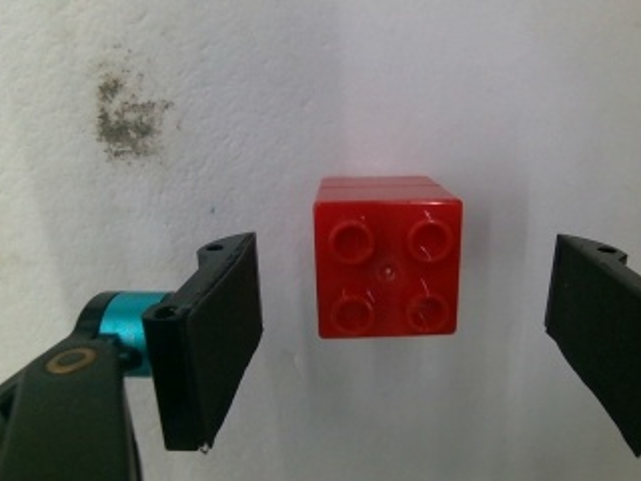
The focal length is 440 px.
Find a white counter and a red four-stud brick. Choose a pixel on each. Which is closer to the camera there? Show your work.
White counter: pixel (541, 103), depth: about 12.2 cm
Red four-stud brick: pixel (389, 259), depth: about 9.0 cm
Depths: 9.0 < 12.2
Closer: red four-stud brick
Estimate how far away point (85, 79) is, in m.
0.118
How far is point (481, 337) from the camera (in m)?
0.139
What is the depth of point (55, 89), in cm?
11.8
